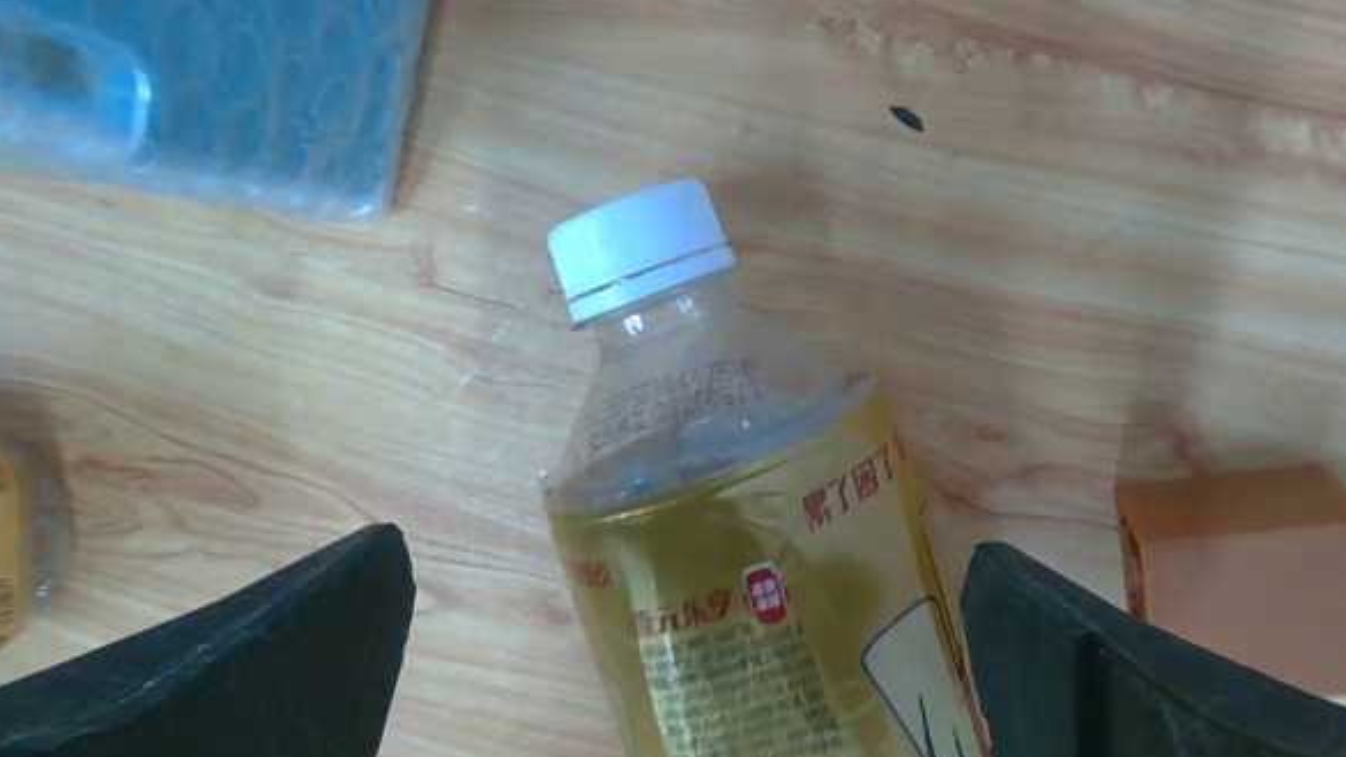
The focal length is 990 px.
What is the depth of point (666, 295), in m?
0.166
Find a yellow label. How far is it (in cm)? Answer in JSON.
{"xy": [776, 636], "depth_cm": 15.4}
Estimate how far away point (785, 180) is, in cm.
19.5
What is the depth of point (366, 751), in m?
0.132
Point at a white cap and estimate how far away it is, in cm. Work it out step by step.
Location: (640, 245)
Endpoints: (559, 276), (717, 217)
Span in pixels = sqrt((717 - 559)^2 + (276 - 217)^2) = 169 px
Actual span: about 2.9 cm
Distance from the camera = focal length * actual span / span in pixels = 990 * 2.9 / 169 = 17.0 cm
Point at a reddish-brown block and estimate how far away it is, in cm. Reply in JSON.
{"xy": [1264, 551], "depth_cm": 16.4}
